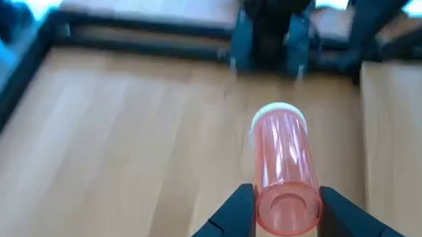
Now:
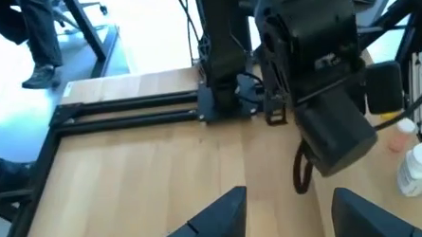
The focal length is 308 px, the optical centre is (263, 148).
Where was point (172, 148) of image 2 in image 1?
[187, 94]
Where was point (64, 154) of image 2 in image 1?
[50, 70]
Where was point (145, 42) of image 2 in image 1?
out of view
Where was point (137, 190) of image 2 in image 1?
[133, 139]
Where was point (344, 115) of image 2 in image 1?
moved
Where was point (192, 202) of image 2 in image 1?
[199, 172]
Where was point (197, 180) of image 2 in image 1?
[212, 144]
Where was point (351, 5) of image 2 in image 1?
moved
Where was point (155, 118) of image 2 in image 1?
[173, 49]
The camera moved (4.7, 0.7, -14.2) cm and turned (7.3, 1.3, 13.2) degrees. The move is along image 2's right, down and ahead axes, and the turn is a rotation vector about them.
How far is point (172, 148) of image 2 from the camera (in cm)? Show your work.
Match in image 1: (187, 94)
Lens distortion: small
Without the rotation = (187, 94) rotated by (-7.3, -1.3, -13.2) degrees = (175, 153)
Disparity in y = 153 − 148 = 5 px, too small to triangulate
Depth ≈ 60.8 cm
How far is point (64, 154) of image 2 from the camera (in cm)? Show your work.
Match in image 1: (50, 70)
Lens distortion: small
Without the rotation = (50, 70) rotated by (-7.3, -1.3, -13.2) degrees = (35, 161)
Disparity in x = 35 − 64 = -29 px
Pixels from centre = 35 − 263 = -228 px
Depth = (focal length × move right − pixels from centre × move ahead) / disparity = (308 × 4.7 − (-228) × (-14.2)) / (-29) = (1447.6 − 3237.6) / (-29) = -1790 / (-29) = 61.7 cm
